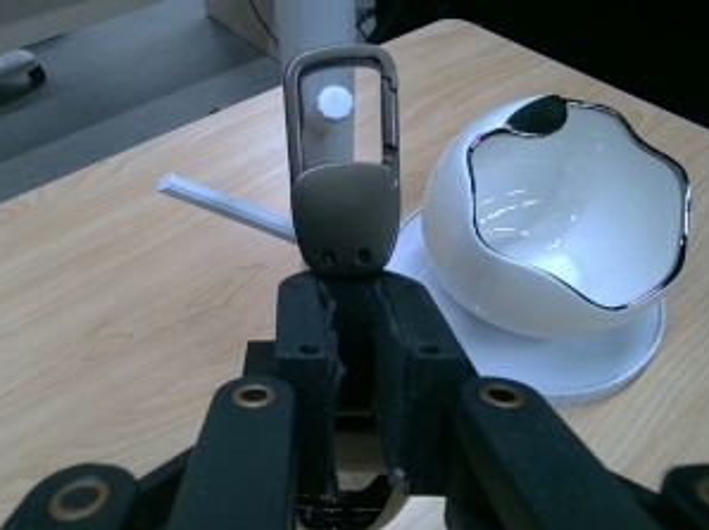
Q1. check: width of the white egg-shaped bowl at (562, 215) < 20 cm?
[a] No
[b] Yes
A1. b

Q2. How far off is the brown-grey metal carabiner clip at (341, 179) from whoever took this picture?
[a] 16 cm
[b] 11 cm
[c] 25 cm
A2. b

